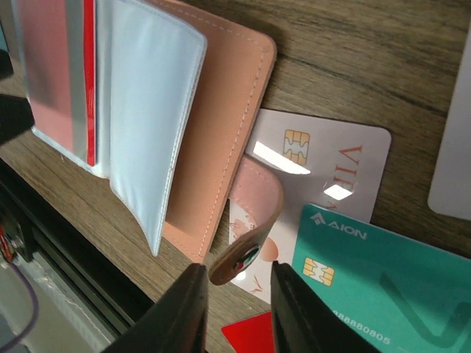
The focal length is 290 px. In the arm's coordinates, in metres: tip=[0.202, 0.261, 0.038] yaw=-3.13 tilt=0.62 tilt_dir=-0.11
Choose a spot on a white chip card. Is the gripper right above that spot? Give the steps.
White chip card: pixel (324, 162)
Spot straight below the gripper: (275, 244)
Gap right in the picture ~ 0.015 m
Gap up in the picture ~ 0.037 m
Picture right, in the arm's axes = (cos(yaw), sin(yaw)) = (cos(-3.13), sin(-3.13)) = (-1.000, -0.012)
Picture up, in the arm's axes = (-sin(yaw), cos(yaw)) = (0.012, -1.000)
Move = gap right * picture right + gap up * picture up = 0.015 * (-1.000, -0.012) + 0.037 * (0.012, -1.000) = (-0.015, -0.037) m
New position = tip + move = (0.202, 0.261) + (-0.015, -0.037) = (0.187, 0.224) m
Distance to move = sqrt((-0.015)**2 + (-0.037)**2) = 0.040 m
Lined up (within 0.02 m)? 0.040 >= 0.02, so no
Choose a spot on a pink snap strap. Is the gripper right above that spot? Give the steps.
Pink snap strap: pixel (259, 190)
Spot straight below the gripper: (275, 244)
Gap right in the picture ~ -0.008 m
Gap up in the picture ~ 0.022 m
Picture right, in the arm's axes = (cos(yaw), sin(yaw)) = (cos(-3.13), sin(-3.13)) = (-1.000, -0.012)
Picture up, in the arm's axes = (-sin(yaw), cos(yaw)) = (0.012, -1.000)
Move = gap right * picture right + gap up * picture up = -0.008 * (-1.000, -0.012) + 0.022 * (0.012, -1.000) = (0.008, -0.022) m
New position = tip + move = (0.202, 0.261) + (0.008, -0.022) = (0.210, 0.239) m
Distance to move = sqrt(0.008**2 + (-0.022)**2) = 0.023 m
Lined up (within 0.02 m)? 0.023 >= 0.02, so no
